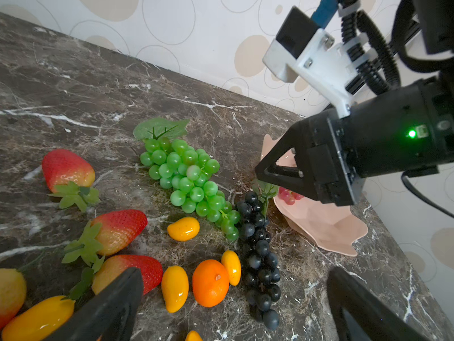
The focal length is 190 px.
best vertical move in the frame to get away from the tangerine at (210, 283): up
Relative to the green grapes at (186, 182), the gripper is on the right.
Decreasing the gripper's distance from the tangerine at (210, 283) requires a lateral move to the left.
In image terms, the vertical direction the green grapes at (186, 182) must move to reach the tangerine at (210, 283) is down.
